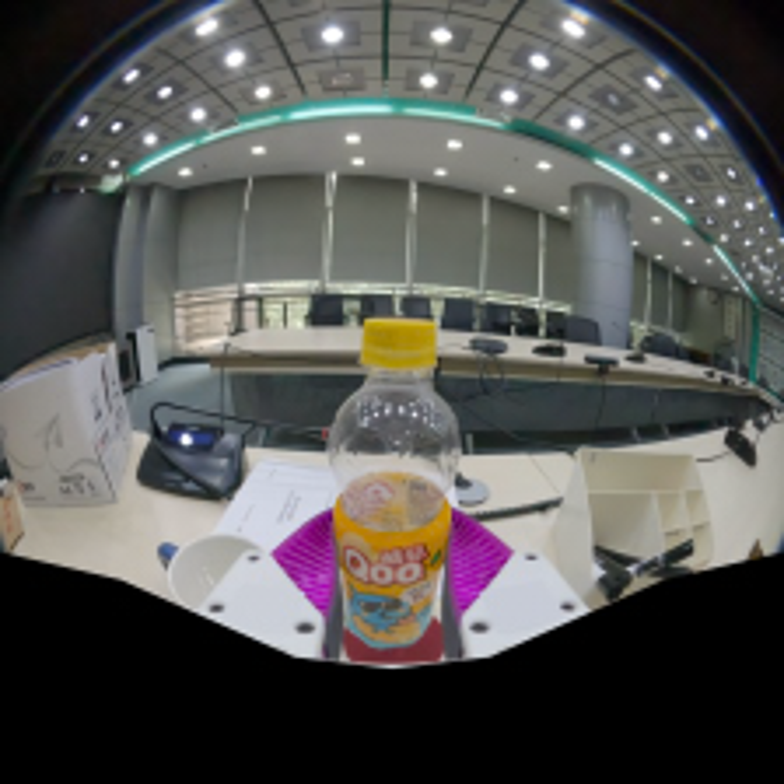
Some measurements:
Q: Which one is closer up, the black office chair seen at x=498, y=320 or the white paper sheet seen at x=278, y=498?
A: The white paper sheet
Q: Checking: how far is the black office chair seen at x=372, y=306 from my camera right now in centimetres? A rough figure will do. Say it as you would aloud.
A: Four hundred forty centimetres
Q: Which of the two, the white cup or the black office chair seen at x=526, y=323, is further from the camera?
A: The black office chair
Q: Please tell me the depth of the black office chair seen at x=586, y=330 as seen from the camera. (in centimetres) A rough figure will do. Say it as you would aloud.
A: Two hundred seventy-three centimetres
